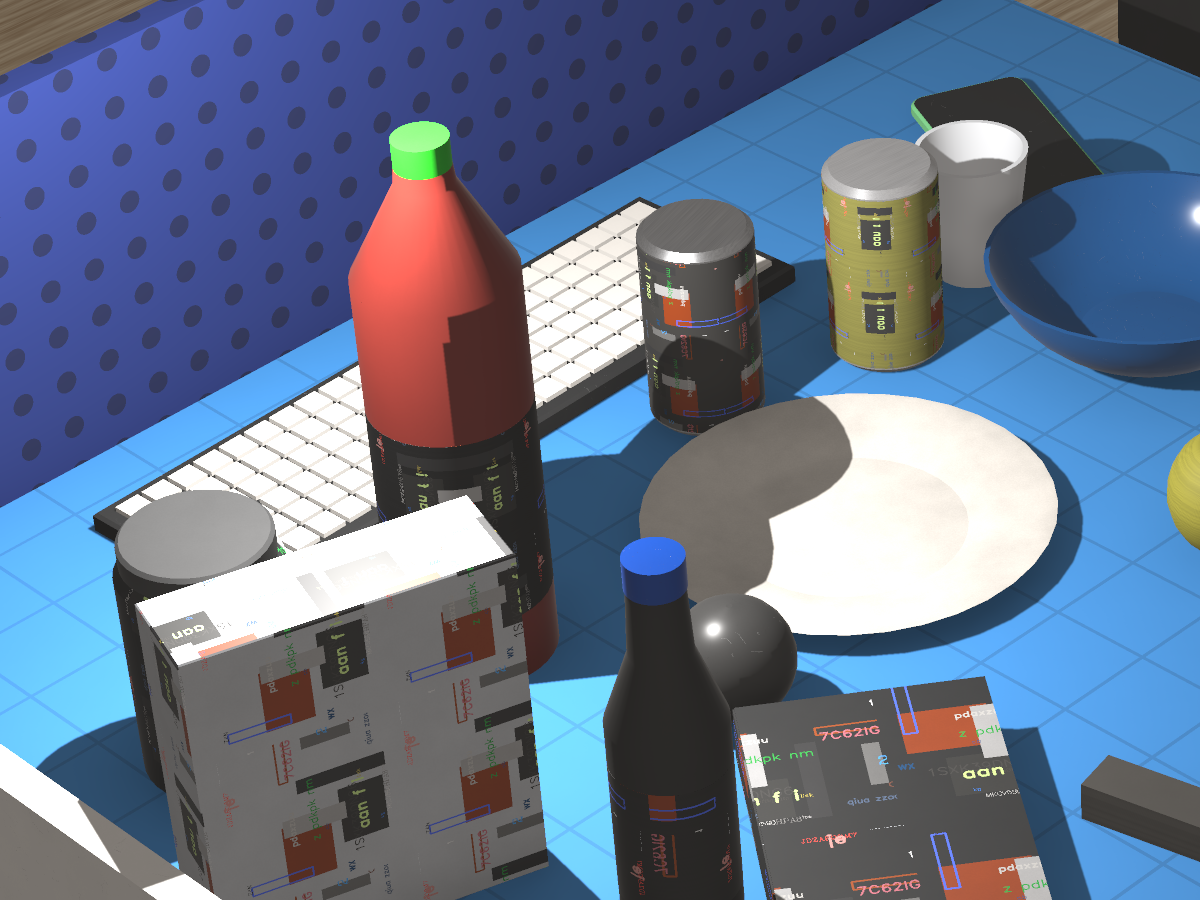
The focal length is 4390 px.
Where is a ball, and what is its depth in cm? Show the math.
Pixel: (745, 648)
Endpoints: (723, 594), (773, 702)
Size in the image = √((773 − 723)² + (702 − 594)²) = 119 px
True size ≈ 6.1 cm
Depth = focal length × true size ÷ size in the image = 4390 × 6.1 ÷ 119 = 225.0 cm
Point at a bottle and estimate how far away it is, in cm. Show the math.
Pixel: (669, 744)
Endpoints: (603, 726), (730, 715)
Size in the image = √((730 − 603)² + (726 − 715)²) = 127 px
True size ≈ 5.9 cm
Depth = focal length × true size ÷ size in the image = 4390 × 5.9 ÷ 127 = 203.9 cm
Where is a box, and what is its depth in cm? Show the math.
Pixel: (351, 717)
Endpoints: (159, 748), (528, 686)
Size in the image = √((528 − 159)² + (748 − 686)²) = 374 px
True size ≈ 17.9 cm
Depth = focal length × true size ÷ size in the image = 4390 × 17.9 ÷ 374 = 210.1 cm
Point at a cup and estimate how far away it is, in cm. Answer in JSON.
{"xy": [974, 190], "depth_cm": 254.7}
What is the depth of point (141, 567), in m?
2.173
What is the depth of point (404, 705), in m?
2.092
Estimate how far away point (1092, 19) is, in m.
4.304
